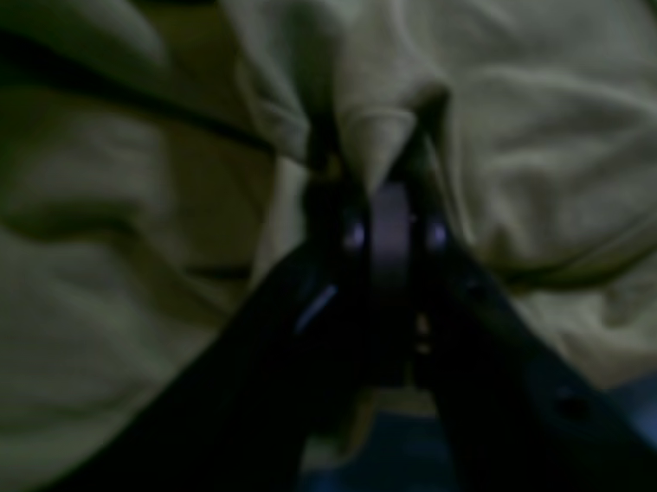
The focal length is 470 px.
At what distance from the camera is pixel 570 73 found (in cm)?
12.0

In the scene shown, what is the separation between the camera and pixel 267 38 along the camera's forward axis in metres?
0.111

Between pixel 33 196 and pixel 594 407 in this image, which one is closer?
pixel 594 407

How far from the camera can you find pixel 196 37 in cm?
12.6

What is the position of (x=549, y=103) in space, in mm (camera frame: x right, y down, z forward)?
(58, -38, 119)

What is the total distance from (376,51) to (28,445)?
15.7 cm

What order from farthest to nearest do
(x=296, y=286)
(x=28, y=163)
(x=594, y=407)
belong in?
(x=28, y=163)
(x=296, y=286)
(x=594, y=407)

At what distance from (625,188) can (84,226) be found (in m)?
0.155

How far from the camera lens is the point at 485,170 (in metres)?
0.119

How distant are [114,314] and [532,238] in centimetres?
12.4

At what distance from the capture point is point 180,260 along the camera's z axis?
140 mm

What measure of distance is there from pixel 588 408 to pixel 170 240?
0.115 meters

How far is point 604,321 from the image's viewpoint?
0.396ft

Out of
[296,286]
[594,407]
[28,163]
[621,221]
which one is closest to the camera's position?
[594,407]

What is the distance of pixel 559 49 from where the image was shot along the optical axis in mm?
120

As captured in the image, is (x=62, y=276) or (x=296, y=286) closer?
(x=296, y=286)

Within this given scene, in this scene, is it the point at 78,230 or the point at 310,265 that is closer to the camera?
the point at 310,265

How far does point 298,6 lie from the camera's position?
0.110m

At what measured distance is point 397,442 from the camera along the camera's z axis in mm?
151

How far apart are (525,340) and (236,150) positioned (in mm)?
98

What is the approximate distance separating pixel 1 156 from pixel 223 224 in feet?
0.225

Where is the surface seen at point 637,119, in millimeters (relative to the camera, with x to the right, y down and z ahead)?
(82, -34, 116)

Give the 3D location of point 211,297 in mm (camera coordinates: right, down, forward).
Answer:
(-33, 15, 140)
